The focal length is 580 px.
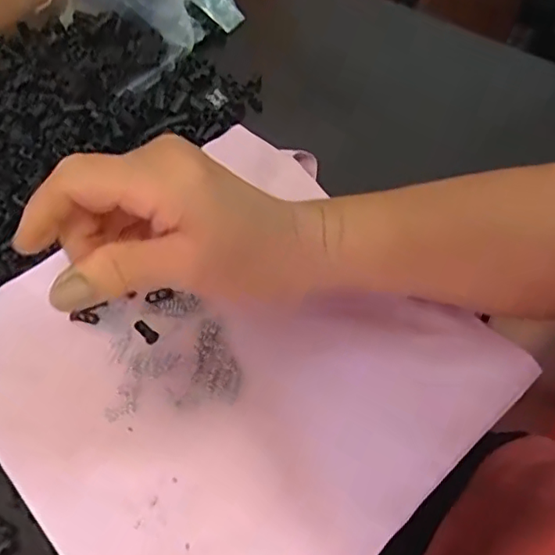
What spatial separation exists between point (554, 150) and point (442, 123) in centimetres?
10.1

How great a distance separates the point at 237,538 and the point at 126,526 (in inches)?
2.18

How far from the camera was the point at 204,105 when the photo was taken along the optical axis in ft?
1.44

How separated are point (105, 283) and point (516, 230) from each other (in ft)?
0.68

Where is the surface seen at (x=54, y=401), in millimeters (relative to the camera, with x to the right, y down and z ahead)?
(-125, 69, 326)

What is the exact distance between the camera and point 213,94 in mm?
456

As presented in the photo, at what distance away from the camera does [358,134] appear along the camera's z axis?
594 millimetres

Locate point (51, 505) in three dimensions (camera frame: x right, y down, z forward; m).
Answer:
(-0.113, 0.114, 0.291)

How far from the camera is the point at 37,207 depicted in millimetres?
255

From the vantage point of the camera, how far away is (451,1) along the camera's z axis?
1.942ft

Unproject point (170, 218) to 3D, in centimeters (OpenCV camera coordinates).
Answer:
(-4.5, -2.5, 24.7)

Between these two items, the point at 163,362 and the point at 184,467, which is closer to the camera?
the point at 184,467

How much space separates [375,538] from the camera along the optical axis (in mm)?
285

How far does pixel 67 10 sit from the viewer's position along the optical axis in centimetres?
52.1

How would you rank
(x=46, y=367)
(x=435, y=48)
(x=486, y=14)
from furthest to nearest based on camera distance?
(x=486, y=14) > (x=435, y=48) > (x=46, y=367)

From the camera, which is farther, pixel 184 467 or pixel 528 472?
pixel 528 472

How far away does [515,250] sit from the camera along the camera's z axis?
0.998 feet

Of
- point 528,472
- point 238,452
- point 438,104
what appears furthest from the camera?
point 438,104

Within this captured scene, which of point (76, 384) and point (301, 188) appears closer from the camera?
point (76, 384)

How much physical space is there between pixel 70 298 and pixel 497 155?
1.420ft

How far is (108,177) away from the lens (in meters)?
0.24

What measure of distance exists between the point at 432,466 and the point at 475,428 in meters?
0.03

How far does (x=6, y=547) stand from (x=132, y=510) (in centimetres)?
6.2
